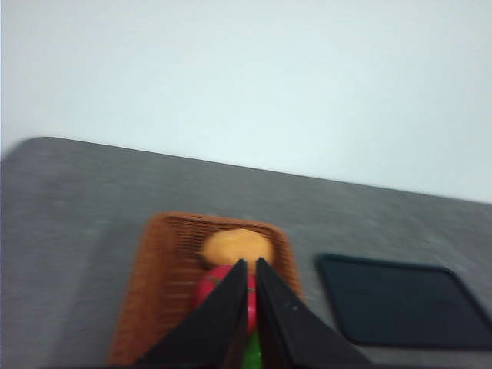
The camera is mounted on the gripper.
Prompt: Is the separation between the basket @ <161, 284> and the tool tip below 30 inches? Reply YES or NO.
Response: YES

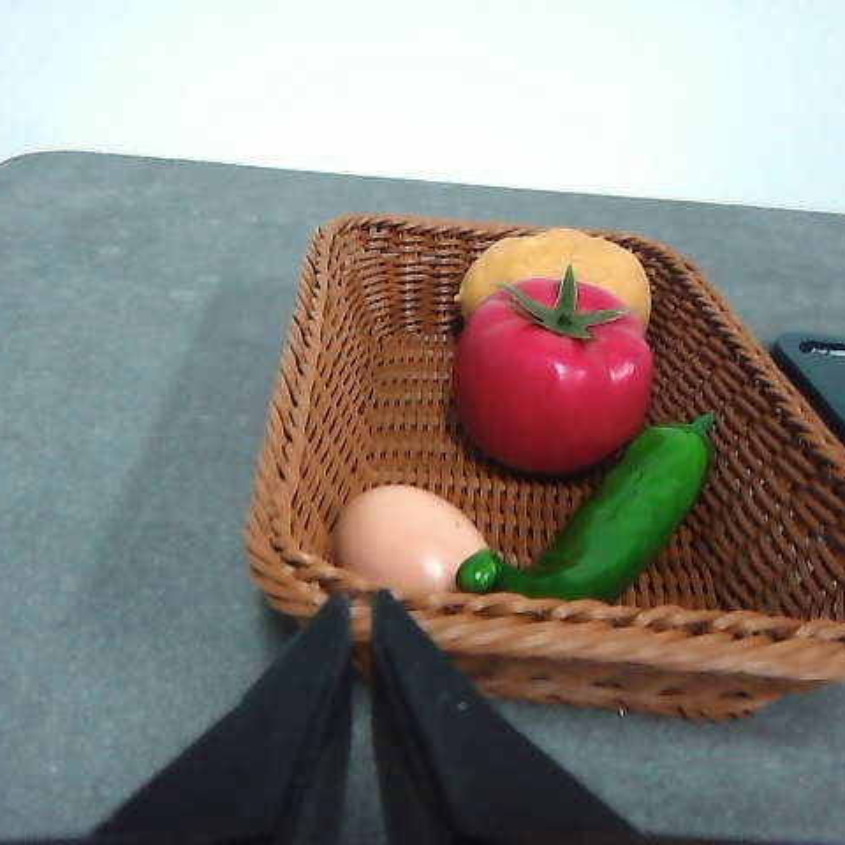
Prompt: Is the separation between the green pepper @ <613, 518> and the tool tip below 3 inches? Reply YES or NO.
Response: NO

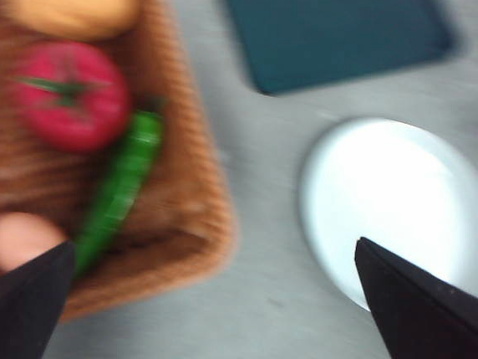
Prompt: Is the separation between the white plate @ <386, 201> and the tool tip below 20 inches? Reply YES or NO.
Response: YES

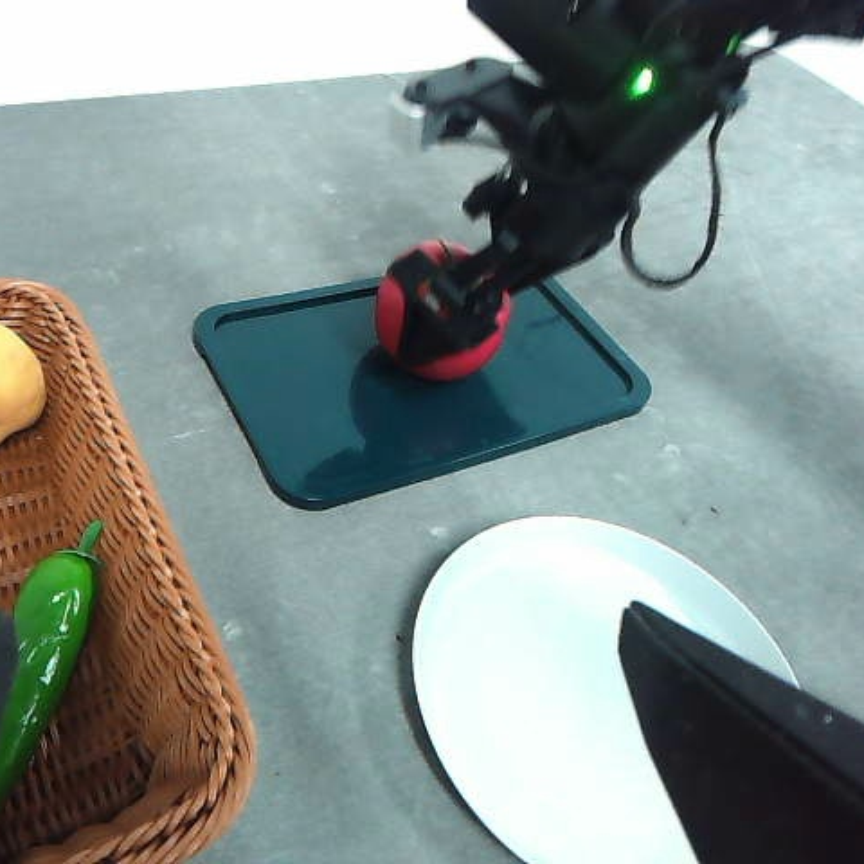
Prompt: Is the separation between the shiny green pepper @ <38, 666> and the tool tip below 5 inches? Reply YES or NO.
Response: NO

